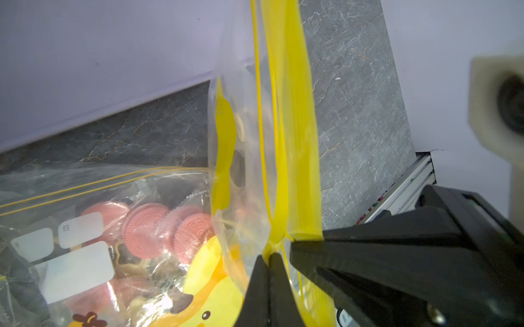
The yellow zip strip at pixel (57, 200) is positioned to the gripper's left.
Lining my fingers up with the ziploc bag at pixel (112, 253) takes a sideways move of 125 mm left.
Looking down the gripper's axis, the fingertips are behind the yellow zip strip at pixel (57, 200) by 65 mm.
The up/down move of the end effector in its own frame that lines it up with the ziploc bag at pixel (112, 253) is 44 mm down.
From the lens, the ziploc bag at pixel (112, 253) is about 151 mm away.
